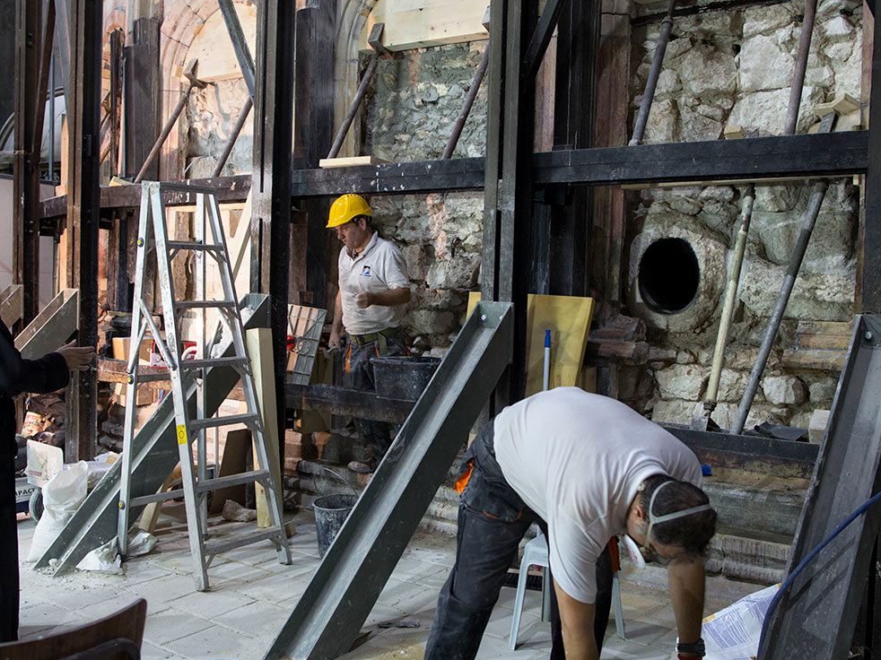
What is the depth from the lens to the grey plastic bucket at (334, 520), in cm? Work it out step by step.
Edges: (355, 494), (320, 555)
Real size parallel to the image plane: about 41.9 cm
Apparent size = sqrt((355 - 320)^2 + (555 - 494)^2) = 70 px
Focal length: about 860 px
Depth = focal length * real size / apparent size = 860 * 41.9 / 70 = 514.8 cm
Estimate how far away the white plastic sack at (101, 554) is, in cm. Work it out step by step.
Edges: (76, 568), (122, 568)
Real size parallel to the image plane: about 26.2 cm
Apparent size = 122 - 76 = 46 px
Depth = focal length * real size / apparent size = 860 * 26.2 / 46 = 489.8 cm
